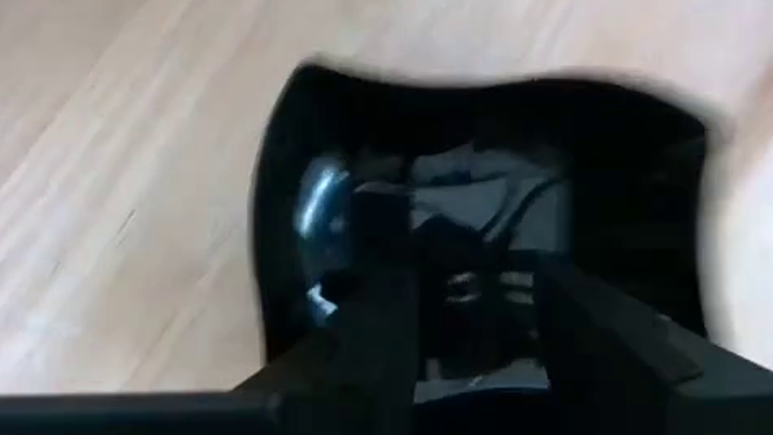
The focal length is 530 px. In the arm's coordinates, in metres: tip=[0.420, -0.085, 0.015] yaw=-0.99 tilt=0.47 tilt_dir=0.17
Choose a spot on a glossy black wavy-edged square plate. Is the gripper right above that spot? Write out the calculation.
Glossy black wavy-edged square plate: pixel (597, 162)
Going straight down, the gripper lands at: (459, 271)
Offset right in the image ≈ 0.034 m
Offset up in the image ≈ 0.025 m
Image right, in the arm's axes = (cos(yaw), sin(yaw)) = (cos(-0.99), sin(-0.99)) = (0.549, -0.836)
Image up, in the arm's axes = (-sin(yaw), cos(yaw)) = (0.836, 0.549)
Move = offset right × image right + offset up × image up = 0.034 × (0.549, -0.836) + 0.025 × (0.836, 0.549) = (0.040, -0.015) m
Target = tip + move = (0.420, -0.085) + (0.040, -0.015) = (0.460, -0.100) m
Length of the move = √(0.040² + (-0.015)²) = 0.043 m
Lined up (within 0.02 m)? 0.043 ≥ 0.02, so no
